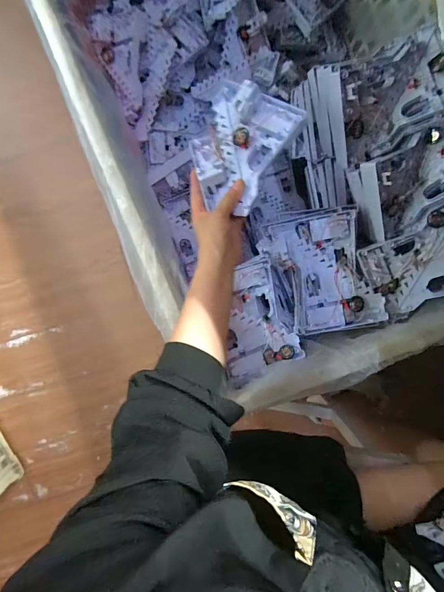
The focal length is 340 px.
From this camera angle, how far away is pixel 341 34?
0.78 meters

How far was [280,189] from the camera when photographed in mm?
819

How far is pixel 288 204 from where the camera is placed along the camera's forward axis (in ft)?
2.70

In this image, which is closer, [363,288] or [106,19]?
[363,288]

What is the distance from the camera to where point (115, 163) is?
47.6 cm

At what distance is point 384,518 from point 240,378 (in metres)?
0.26

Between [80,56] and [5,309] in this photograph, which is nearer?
[80,56]

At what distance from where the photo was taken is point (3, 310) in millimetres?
908

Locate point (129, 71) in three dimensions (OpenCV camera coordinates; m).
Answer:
(-0.175, -0.425, 0.635)

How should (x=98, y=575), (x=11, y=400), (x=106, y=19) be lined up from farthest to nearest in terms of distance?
(x=11, y=400) > (x=106, y=19) > (x=98, y=575)

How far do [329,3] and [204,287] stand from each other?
0.72m

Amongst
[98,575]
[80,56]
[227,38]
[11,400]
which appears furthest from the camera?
[11,400]

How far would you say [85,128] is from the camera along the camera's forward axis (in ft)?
1.53

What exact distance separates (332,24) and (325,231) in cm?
55.9

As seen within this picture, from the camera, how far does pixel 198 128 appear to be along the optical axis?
72.6 cm

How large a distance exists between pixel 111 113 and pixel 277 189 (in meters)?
0.43

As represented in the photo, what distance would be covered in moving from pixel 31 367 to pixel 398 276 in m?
0.90

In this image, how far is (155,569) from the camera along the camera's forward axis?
0.16 m

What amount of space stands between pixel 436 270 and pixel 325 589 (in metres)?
0.51

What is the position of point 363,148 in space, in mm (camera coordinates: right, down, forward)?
(229, -238, 542)

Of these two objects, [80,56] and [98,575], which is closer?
[98,575]

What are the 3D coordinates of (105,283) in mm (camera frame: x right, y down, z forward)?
(-311, -33, 893)

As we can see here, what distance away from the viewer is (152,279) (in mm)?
487
